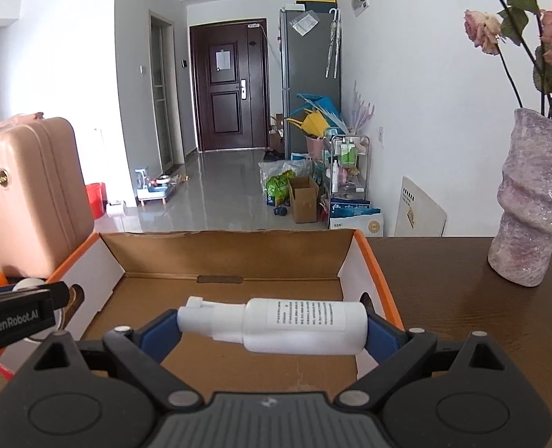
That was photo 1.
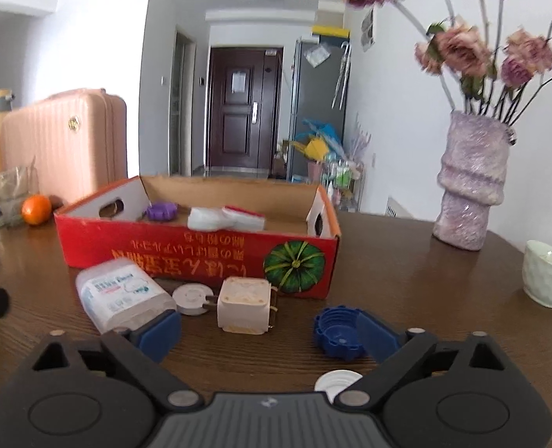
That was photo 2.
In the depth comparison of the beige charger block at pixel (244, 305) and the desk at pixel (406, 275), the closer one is the beige charger block.
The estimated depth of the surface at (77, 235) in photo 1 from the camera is 15 inches.
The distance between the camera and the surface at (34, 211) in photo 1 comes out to 11 inches.
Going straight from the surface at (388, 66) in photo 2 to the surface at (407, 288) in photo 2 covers 65 inches.
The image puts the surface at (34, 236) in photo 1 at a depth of 12 inches.
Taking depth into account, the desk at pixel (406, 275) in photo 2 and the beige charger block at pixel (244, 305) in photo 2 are 9 inches apart.
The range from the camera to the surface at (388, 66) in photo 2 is 59 inches.
